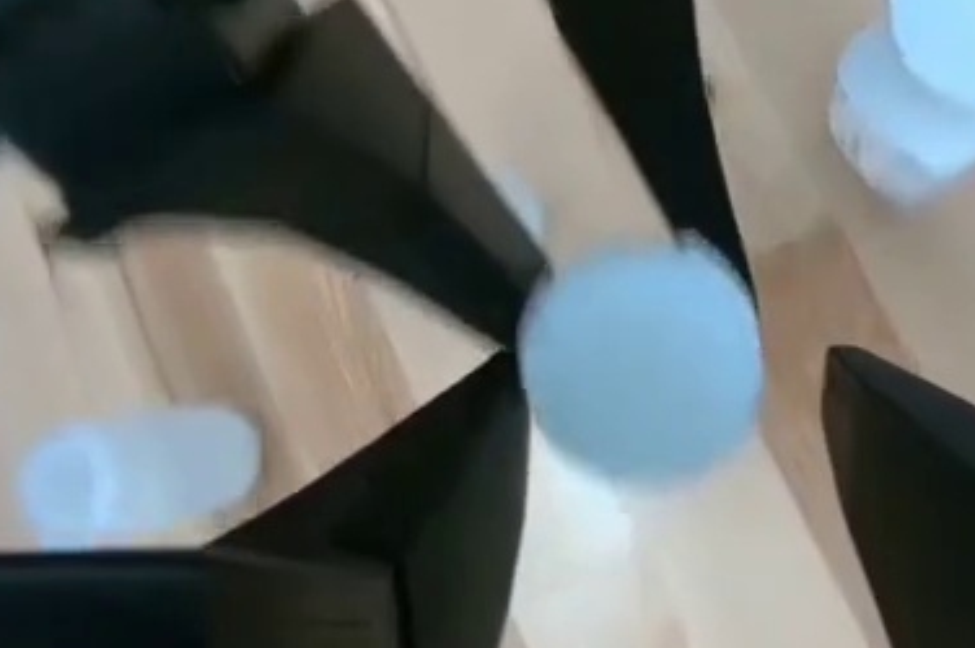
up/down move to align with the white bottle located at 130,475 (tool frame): down by 7.2cm
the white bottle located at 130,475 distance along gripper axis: 8.0cm
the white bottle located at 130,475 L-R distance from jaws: left by 12.8cm
